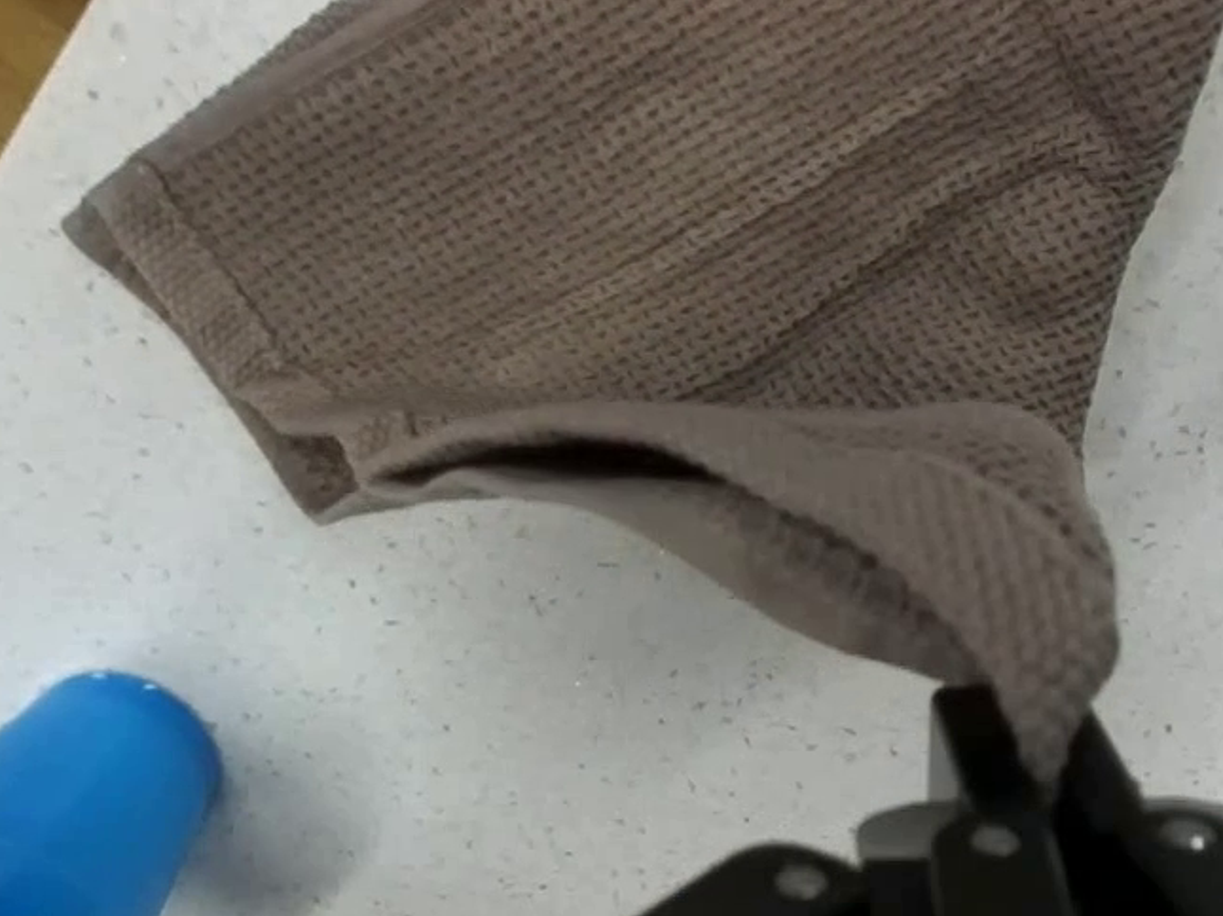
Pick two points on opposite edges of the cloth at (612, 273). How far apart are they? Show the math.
Actual size ≈ 23.9 cm
Edge pixels: (103, 180), (1099, 362)
Size in the image = sqrt((1099 - 103)^2 + (362 - 180)^2) = 1012 px
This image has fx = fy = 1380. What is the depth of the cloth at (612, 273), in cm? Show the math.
Distance from the camera = focal length * actual size / size in the image = 1380 * 23.9 / 1012 = 32.6 cm
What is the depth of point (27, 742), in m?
0.38
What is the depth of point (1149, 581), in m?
0.39
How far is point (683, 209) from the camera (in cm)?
31.8
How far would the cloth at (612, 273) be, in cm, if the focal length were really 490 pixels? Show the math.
Distance from the camera = focal length * actual size / size in the image = 490 * 23.9 / 1012 = 11.6 cm
